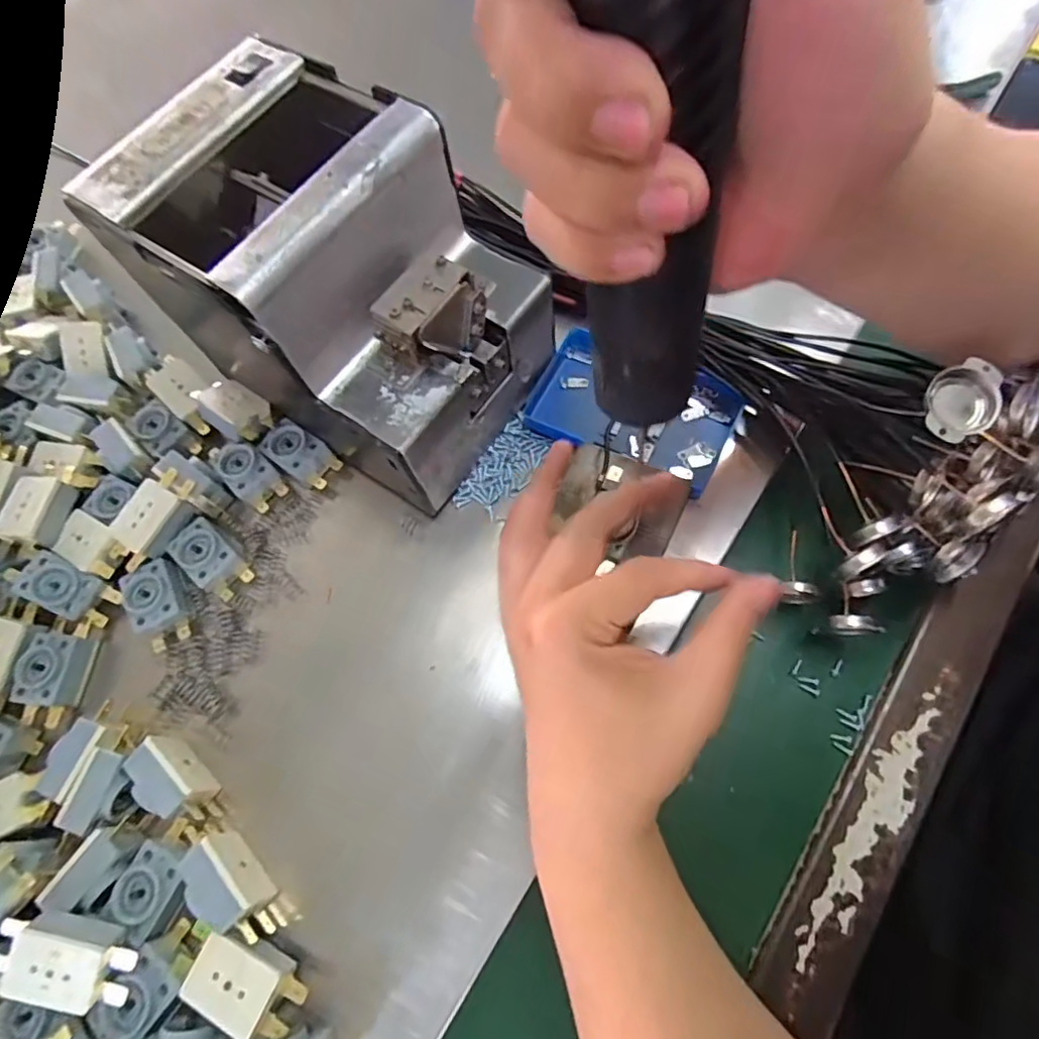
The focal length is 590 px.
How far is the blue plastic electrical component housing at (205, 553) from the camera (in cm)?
33.2
